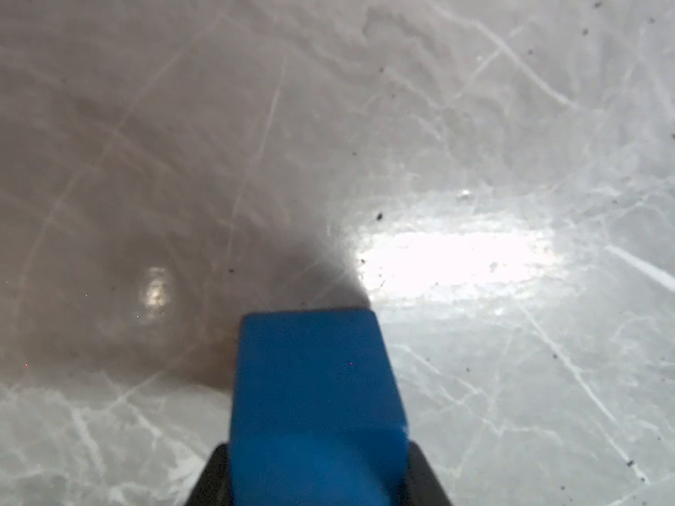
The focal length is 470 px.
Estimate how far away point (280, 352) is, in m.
0.09
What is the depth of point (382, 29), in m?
0.08
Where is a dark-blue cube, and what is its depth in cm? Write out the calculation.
Location: (317, 411)
Edges: (230, 438), (407, 429)
Size in pixels = √((407 - 230)² + (438 - 429)²) = 177 px
Actual size ≈ 2.9 cm
Distance from the camera = focal length · actual size / size in pixels = 470 · 2.9 / 177 = 7.7 cm
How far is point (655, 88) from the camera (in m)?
0.10
